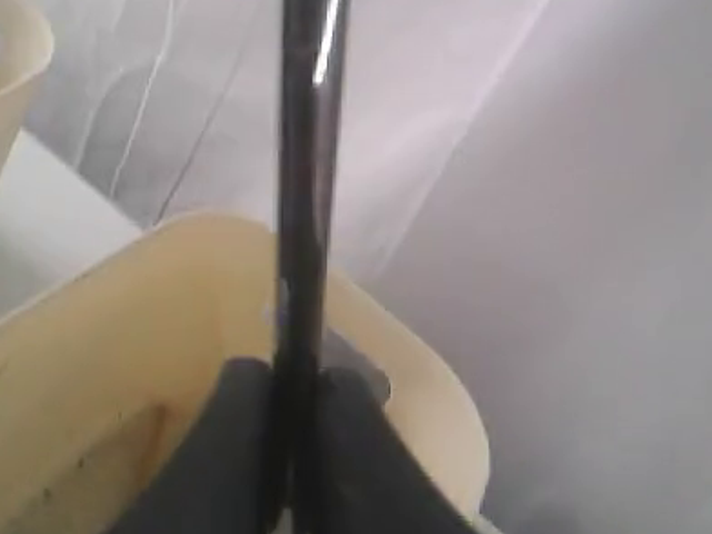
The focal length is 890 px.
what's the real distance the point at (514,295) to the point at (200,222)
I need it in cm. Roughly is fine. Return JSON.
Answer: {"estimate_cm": 23}
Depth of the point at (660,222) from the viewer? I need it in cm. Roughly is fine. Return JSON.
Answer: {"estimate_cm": 52}
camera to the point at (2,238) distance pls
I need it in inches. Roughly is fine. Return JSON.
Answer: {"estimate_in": 22}
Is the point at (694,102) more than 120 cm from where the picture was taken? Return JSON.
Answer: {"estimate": false}
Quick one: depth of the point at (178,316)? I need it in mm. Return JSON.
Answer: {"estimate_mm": 472}
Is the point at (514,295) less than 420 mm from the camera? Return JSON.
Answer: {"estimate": false}
